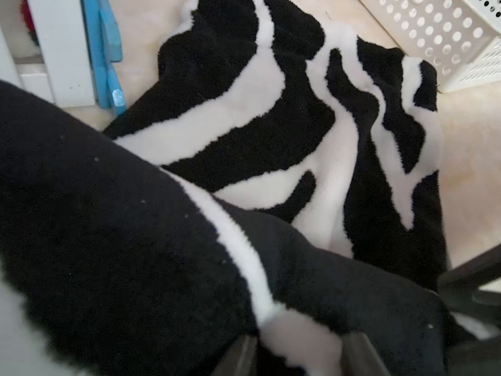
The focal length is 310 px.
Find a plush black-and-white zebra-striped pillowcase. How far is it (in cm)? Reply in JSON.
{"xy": [269, 106], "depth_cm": 22.7}
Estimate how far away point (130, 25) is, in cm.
23.3
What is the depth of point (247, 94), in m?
0.225
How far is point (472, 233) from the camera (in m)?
0.252
